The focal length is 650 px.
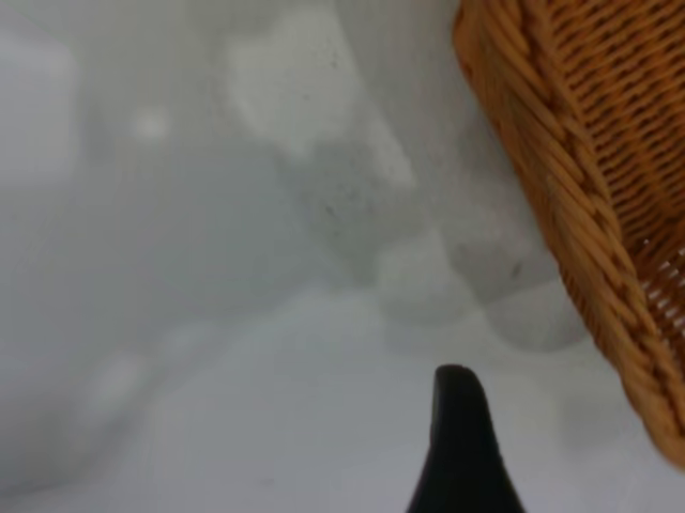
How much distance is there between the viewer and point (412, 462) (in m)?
0.09

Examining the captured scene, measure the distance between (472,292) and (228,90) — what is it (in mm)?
130

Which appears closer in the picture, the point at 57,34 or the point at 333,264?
the point at 57,34

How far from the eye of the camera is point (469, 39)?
0.23m

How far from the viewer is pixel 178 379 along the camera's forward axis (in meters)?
0.25

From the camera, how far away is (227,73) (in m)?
0.23

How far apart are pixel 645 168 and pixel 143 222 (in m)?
0.20

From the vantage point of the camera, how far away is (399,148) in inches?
10.00

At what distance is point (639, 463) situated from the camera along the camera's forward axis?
1.098 feet

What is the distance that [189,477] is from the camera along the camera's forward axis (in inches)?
10.42

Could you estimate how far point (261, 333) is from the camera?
257 millimetres

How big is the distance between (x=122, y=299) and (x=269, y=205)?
0.06 m

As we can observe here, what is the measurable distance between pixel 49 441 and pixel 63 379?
0.99 inches

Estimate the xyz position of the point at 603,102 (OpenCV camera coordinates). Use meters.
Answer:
(0.100, -0.064, 0.262)

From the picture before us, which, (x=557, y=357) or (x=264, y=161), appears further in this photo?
(x=557, y=357)

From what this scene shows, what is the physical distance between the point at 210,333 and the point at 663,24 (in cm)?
21.3

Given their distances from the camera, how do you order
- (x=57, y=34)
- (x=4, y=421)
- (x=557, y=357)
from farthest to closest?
(x=557, y=357), (x=4, y=421), (x=57, y=34)

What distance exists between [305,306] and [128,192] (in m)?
0.08

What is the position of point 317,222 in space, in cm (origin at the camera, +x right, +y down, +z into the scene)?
(-1.3, -1.6, 25.2)

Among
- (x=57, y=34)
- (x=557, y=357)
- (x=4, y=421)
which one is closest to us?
(x=57, y=34)

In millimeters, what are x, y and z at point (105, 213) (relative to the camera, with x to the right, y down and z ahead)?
(-85, -18, 229)

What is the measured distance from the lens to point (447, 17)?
0.25 m

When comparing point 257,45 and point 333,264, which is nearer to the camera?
point 257,45
